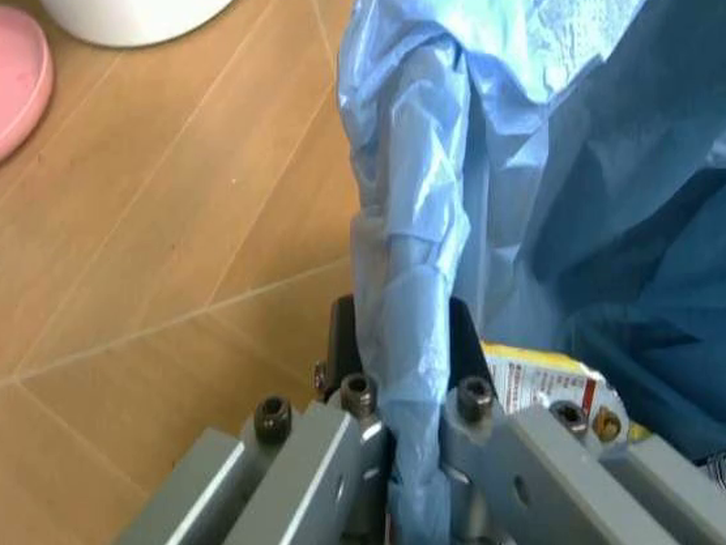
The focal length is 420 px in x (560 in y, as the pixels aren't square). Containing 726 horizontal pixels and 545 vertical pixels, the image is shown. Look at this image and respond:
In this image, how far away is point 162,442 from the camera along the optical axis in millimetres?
401

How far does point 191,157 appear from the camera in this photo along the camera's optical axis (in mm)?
519

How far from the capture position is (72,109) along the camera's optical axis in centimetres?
54.2

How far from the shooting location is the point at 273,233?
0.484 meters

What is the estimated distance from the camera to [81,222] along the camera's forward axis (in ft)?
1.587

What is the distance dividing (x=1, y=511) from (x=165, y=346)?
0.176 m

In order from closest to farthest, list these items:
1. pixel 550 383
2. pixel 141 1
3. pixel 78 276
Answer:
1. pixel 550 383
2. pixel 78 276
3. pixel 141 1

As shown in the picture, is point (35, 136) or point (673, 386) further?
point (35, 136)

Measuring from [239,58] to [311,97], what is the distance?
11.5 centimetres

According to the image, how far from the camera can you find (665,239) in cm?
19.8

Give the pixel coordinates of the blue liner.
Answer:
(414, 363)

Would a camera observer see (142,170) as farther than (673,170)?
Yes

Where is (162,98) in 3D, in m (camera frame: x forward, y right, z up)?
(0.551, -0.264, 0.171)

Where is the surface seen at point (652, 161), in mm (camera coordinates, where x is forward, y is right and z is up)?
(180, 122, 35)

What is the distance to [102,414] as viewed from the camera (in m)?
0.409

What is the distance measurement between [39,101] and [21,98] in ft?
0.092

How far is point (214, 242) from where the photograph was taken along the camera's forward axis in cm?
47.8

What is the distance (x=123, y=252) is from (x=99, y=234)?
3.6 cm
